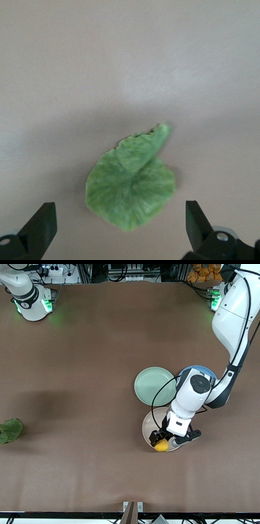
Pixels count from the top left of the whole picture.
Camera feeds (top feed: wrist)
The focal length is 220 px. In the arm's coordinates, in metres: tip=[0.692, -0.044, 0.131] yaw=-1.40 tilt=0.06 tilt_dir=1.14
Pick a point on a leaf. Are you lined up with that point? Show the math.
Leaf: at (132, 189)
Spot straight below the gripper: (131, 161)
Error right in the image: about -0.001 m
Error up in the image: about -0.038 m
Image right, in the arm's axes = (cos(yaw), sin(yaw)) = (cos(-1.40), sin(-1.40)) = (0.170, -0.985)
Image up, in the arm's axes = (-sin(yaw), cos(yaw)) = (0.985, 0.170)
Move = error right * image right + error up * image up = -0.001 * (0.170, -0.985) + (-0.038) * (0.985, 0.170) = (-0.038, -0.005) m
Target = tip + move = (0.692, -0.044) + (-0.038, -0.005) = (0.654, -0.049) m
Distance to move = sqrt((-0.038)^2 + (-0.005)^2) = 0.038 m
Lined up (within 0.02 m)? 0.038 >= 0.02, so no
